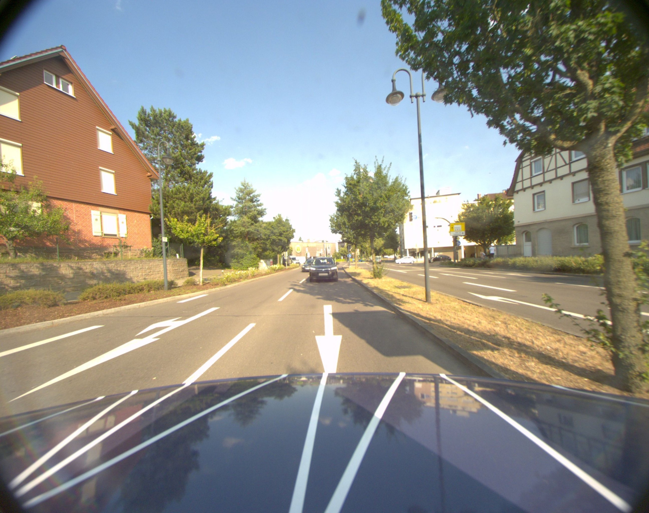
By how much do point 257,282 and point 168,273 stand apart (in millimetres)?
6813

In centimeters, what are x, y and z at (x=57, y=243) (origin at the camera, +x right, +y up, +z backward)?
(-1600, 91, -1357)

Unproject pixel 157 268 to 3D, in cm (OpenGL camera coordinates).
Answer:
(-1204, -70, -1630)

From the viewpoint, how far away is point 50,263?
11489 millimetres

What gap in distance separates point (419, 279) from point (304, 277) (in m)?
9.13

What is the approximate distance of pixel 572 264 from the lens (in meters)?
13.6

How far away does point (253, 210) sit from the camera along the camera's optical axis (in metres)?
28.8

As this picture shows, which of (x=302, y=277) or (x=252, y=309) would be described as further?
(x=302, y=277)

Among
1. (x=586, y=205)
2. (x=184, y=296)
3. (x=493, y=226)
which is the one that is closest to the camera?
(x=184, y=296)

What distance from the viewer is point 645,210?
1272 cm

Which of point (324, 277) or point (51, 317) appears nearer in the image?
point (51, 317)

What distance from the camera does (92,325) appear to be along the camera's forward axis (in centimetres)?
630

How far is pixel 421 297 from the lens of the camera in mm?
8337

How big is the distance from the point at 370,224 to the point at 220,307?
8099 mm

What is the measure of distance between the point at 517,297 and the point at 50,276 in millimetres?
20810

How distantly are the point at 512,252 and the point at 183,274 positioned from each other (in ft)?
105

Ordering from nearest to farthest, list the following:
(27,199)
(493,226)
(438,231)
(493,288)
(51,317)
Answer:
(51,317) → (493,288) → (27,199) → (493,226) → (438,231)

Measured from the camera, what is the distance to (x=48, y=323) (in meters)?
5.99

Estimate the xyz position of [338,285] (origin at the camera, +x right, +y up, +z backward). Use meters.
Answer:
(0.75, -1.58, -13.71)

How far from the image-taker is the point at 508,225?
27.1m

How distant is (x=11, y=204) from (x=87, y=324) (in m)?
10.1

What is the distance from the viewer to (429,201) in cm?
5342

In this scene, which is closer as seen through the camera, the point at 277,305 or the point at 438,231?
the point at 277,305
